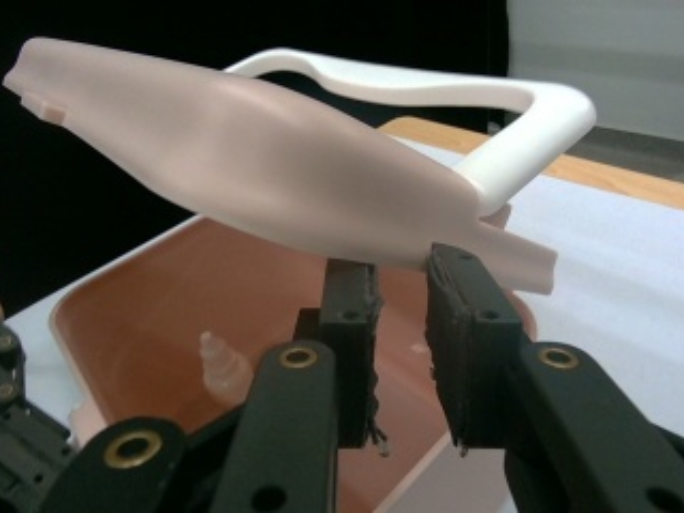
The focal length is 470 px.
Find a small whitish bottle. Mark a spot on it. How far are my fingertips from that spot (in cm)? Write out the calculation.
Where the fingertips would meet: at (397, 283), depth ~ 11.2 cm
Small whitish bottle: at (227, 370), depth ~ 29.6 cm
Forward = object depth - fingertip depth = 29.6 - 11.2 = 18.4 cm
Right of the fingertips ~ -9.3 cm
Down from the fingertips ~ 6.7 cm
Total distance = sqrt(forward**2 + right**2 + down**2) = sqrt(18.4**2 + (-9.3)**2 + 6.7**2) = 21.7 cm
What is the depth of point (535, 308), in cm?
35.6
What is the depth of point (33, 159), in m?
0.726
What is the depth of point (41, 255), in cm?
77.9
